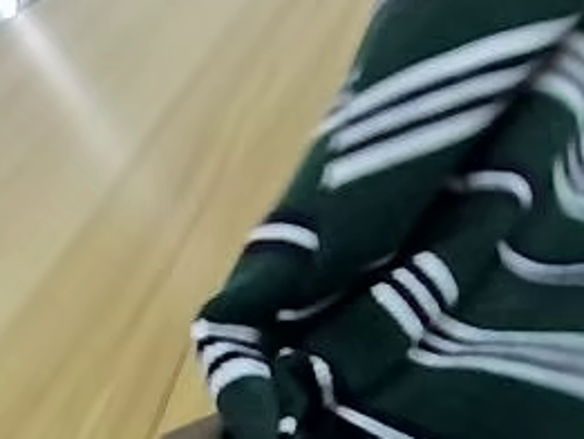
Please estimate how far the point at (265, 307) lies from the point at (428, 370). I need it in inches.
about 1.0 in
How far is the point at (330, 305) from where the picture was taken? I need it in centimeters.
about 9.3 cm
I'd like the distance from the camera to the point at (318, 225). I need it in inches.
about 3.6 in
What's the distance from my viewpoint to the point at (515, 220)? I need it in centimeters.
about 10.1 cm
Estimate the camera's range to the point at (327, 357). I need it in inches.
about 3.6 in
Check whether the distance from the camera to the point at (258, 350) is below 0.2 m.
yes
